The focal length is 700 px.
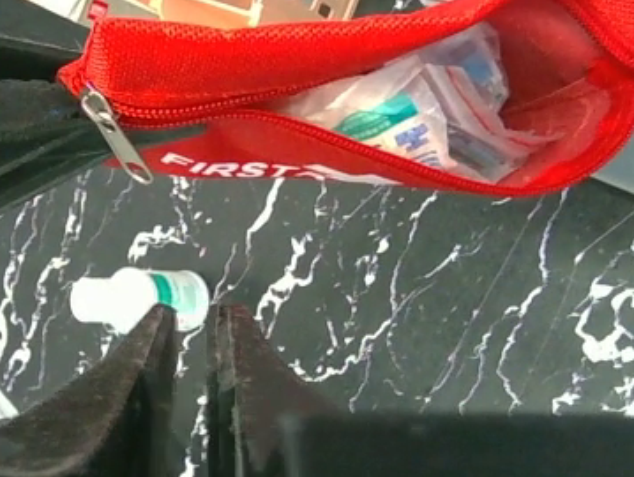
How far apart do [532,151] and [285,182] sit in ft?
0.87

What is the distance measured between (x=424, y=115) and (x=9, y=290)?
1.849 feet

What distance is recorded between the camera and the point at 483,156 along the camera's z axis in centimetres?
21.8

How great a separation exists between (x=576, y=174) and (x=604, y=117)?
0.071 ft

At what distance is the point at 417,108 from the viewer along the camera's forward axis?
0.634 ft

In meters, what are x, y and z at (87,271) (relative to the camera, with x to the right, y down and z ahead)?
(-0.200, 0.028, 0.586)

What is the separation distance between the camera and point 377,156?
191 millimetres

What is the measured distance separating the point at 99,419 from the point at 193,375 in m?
0.45

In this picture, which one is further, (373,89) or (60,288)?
(60,288)

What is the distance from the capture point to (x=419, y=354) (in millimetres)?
426

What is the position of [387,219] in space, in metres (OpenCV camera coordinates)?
(0.043, -0.012, 0.441)

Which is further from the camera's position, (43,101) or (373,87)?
(373,87)

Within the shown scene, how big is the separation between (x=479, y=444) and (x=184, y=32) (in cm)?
13.0

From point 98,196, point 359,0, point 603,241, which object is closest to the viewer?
point 603,241

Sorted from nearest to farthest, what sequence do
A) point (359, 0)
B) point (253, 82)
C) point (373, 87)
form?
1. point (253, 82)
2. point (373, 87)
3. point (359, 0)

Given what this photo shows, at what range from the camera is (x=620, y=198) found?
1.229 feet

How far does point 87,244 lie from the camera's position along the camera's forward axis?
588mm

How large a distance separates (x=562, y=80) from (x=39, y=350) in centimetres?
53.1

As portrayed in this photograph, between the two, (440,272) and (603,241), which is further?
(440,272)

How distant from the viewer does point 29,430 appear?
74mm

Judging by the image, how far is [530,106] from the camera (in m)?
0.24

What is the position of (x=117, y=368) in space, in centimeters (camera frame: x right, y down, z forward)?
(-2.9, 1.9, 10.0)

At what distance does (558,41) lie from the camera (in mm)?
219
